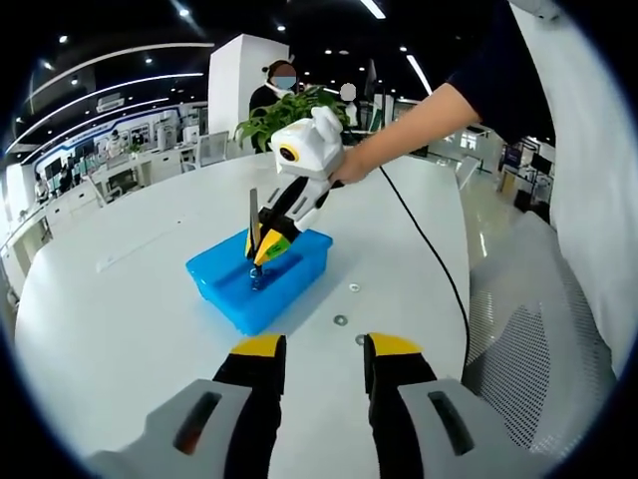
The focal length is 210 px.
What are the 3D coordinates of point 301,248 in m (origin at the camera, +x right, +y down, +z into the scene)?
(-0.033, 0.013, 0.317)

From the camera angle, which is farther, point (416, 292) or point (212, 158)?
point (212, 158)

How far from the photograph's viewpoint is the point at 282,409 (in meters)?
0.140

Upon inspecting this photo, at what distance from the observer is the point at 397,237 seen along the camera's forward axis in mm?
406

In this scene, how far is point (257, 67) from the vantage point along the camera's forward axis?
2.368 m

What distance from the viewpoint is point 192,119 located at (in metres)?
4.196

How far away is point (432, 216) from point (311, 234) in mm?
381

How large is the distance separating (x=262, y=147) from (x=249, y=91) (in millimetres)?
2803

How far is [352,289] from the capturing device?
0.279 meters

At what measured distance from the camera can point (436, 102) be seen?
21.0 cm

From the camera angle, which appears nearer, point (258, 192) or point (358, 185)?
point (258, 192)

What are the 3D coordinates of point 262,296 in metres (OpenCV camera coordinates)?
(-0.059, 0.055, 0.194)

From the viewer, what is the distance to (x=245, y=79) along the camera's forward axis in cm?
233.9

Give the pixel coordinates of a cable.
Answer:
(428, 241)

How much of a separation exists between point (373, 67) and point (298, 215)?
192.8 centimetres

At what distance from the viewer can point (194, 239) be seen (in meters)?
0.361

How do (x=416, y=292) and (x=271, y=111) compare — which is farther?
(x=271, y=111)

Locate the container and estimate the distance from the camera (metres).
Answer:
[223,289], 0.257 metres

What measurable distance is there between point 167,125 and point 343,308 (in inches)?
142.45
